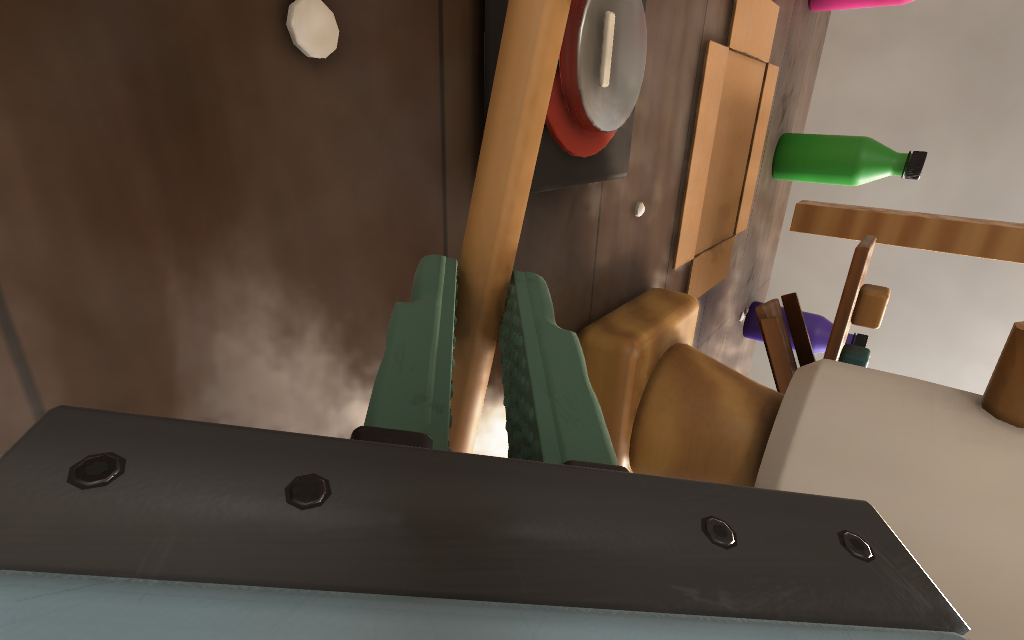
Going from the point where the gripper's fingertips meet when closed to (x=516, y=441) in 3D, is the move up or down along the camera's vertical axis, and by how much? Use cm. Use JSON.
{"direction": "down", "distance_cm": 3.3}

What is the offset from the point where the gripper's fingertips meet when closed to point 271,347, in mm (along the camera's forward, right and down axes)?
(16, -69, 17)

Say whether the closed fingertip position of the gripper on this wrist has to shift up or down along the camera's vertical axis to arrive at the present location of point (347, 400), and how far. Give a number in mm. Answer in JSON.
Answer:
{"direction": "down", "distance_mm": 39}

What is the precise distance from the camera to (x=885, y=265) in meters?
1.632

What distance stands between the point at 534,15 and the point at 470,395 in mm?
99

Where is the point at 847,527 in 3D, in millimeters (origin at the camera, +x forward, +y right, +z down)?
(72, 47, 29)

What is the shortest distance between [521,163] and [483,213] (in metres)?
0.016

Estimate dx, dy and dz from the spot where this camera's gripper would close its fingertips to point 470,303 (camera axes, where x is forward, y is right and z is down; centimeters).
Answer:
(-1.2, -0.1, 0.3)

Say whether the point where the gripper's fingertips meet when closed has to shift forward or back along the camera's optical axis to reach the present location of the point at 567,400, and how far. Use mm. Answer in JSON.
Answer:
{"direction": "back", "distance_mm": 51}

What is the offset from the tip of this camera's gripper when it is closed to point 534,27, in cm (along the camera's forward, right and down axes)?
(-3.0, 1.5, -6.2)

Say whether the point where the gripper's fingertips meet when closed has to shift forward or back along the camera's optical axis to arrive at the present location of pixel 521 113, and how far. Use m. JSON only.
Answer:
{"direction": "back", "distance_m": 0.025}

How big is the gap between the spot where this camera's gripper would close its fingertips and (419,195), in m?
0.070

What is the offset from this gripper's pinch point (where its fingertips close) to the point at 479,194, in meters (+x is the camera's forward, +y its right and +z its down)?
(-0.017, 0.001, -0.025)

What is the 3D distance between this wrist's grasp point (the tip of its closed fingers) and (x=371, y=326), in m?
0.066

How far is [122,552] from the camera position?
46 millimetres

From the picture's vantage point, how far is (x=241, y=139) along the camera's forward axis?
0.144 meters

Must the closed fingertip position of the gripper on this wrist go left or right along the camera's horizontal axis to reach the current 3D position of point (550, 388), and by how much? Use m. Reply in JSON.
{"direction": "right", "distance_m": 0.018}

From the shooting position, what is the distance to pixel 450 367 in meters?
0.102

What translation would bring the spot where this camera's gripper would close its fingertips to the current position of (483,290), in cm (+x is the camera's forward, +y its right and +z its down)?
(-1.3, 0.2, 0.0)
